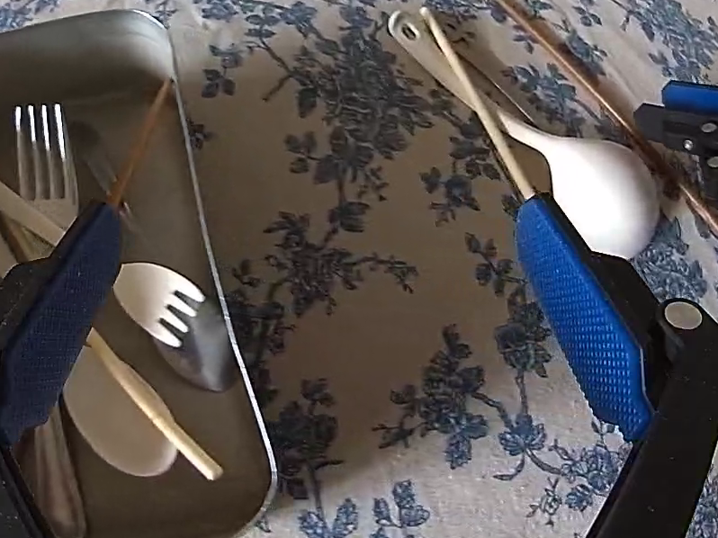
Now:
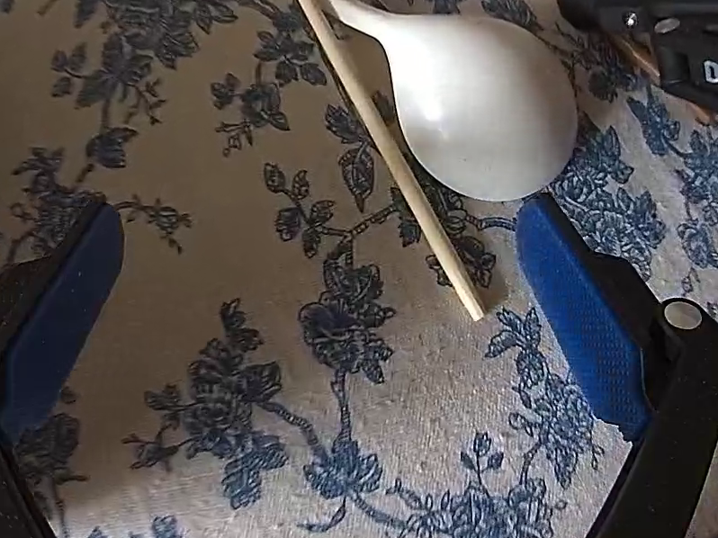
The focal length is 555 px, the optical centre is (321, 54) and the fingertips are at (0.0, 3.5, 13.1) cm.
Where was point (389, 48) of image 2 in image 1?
[549, 158]
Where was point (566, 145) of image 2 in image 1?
[652, 229]
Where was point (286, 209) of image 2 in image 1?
[481, 264]
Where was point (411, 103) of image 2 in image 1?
[566, 197]
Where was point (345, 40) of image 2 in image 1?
[512, 149]
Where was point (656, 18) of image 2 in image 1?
[709, 151]
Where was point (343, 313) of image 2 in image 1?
[521, 332]
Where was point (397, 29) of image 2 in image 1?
[550, 143]
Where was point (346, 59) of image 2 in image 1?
[515, 163]
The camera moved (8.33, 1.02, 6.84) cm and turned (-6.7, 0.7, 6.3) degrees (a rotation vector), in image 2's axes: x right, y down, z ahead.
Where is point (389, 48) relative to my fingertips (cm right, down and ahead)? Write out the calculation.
Same point in image 1: (549, 158)
Lens distortion: too large to triangulate
Depth by eye ≈ 16.9 cm
Right of the camera = (x - centre x) * depth / focal length = (389 - 321) * 16.9 / 555 = 2.1 cm
Down from the camera = (y - centre y) * depth / focal length = (48 - 54) * 16.9 / 555 = -0.2 cm
From the fingertips = (right, down, depth) - fingertips = (2.1, -0.2, 16.9) - (0.0, 3.5, 13.1) = (2.1, -3.7, 3.8) cm
Would closing now pinch that exact spot? no
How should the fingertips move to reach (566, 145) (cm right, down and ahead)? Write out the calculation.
Same point in image 1: (652, 229)
Lens distortion: too large to triangulate
Depth by eye ≈ 15.3 cm
Right of the camera ≈ 7.3 cm
Down from the camera ≈ 2.7 cm
From the fingertips = (right, down, depth) - fingertips = (7.3, 2.7, 15.3) - (0.0, 3.5, 13.1) = (7.3, -0.8, 2.2) cm
Would closing now pinch that exact spot? no
